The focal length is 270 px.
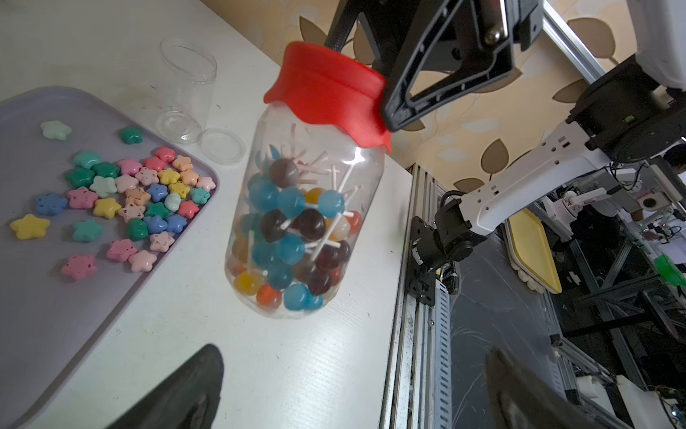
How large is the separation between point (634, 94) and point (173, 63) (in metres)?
0.553

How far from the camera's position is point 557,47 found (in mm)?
525

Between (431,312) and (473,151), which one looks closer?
(431,312)

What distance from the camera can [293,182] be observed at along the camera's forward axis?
138 mm

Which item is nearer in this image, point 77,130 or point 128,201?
point 128,201

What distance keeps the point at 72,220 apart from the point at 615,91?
64.5cm

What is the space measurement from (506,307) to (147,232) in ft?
2.433

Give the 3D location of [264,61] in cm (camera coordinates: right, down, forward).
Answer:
(-18.1, -33.4, 62.1)

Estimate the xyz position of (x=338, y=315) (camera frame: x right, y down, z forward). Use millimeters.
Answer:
(-6, 141, 400)

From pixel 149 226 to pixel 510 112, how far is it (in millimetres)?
749

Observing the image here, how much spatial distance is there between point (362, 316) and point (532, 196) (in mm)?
314

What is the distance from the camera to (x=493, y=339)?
1.825ft

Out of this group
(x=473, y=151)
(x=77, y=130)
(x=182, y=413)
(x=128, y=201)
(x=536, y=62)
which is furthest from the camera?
(x=473, y=151)

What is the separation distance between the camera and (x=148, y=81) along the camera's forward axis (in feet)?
1.401

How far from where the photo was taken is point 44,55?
0.364 meters

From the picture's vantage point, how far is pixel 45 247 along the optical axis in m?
0.270

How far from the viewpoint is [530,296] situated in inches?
29.18

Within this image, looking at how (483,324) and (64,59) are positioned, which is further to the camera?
(483,324)

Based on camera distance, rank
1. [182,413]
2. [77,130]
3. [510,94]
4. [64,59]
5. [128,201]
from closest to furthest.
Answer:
[182,413]
[128,201]
[77,130]
[64,59]
[510,94]

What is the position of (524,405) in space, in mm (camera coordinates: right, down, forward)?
(51, 50, 73)

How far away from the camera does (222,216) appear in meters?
0.381

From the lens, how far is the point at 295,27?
645 millimetres

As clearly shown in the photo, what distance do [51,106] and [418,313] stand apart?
1.941ft
